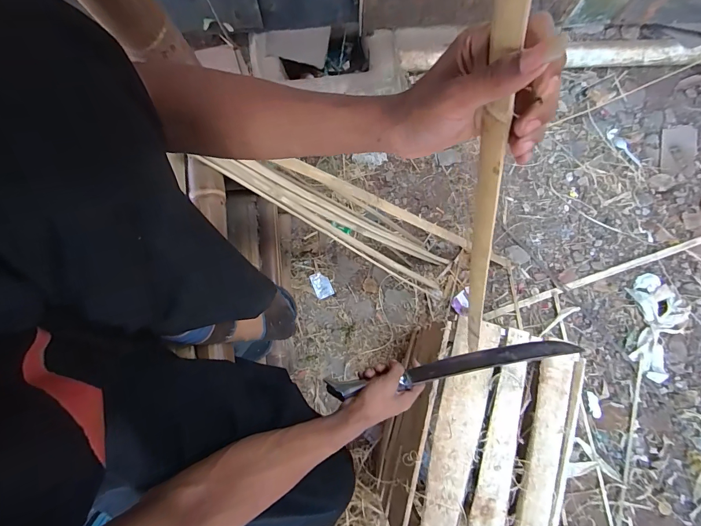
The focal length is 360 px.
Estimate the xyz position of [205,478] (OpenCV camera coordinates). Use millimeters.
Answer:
(-157, 232, 389)

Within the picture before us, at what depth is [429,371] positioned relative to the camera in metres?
0.57

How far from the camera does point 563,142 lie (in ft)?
4.57

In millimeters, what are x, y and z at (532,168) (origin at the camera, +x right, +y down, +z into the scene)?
(690, -359, 1366)

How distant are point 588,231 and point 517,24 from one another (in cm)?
138.4

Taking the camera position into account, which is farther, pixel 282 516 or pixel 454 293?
pixel 454 293

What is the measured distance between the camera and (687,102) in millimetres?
1445

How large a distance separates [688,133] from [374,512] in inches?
71.12

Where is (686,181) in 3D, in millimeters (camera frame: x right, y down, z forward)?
(1289, -314, 1383)

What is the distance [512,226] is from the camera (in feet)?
4.35

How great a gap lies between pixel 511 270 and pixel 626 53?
994 mm

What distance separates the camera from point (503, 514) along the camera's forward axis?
773 millimetres

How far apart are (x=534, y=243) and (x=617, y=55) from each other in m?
0.83

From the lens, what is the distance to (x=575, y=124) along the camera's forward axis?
1409 millimetres

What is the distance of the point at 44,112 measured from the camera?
0.19 metres

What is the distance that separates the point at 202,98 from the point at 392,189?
108.5 cm

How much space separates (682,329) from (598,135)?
771mm

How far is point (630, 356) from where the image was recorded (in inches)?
49.18

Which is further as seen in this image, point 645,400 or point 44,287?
point 645,400

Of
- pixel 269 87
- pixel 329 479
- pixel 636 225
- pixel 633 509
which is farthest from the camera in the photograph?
pixel 636 225

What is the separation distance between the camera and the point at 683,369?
125.5 centimetres

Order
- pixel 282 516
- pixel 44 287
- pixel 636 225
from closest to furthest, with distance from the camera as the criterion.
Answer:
pixel 44 287, pixel 282 516, pixel 636 225
